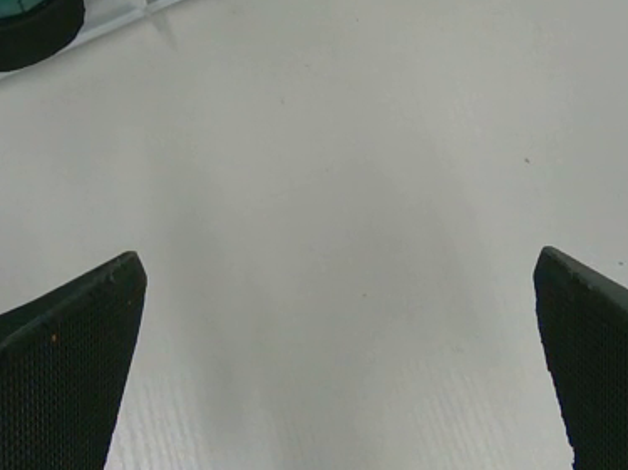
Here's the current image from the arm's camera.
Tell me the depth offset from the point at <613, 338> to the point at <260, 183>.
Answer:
Close to 239 millimetres.
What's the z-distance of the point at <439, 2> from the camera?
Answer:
380 millimetres.
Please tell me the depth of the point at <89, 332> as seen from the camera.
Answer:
Close to 121 millimetres.
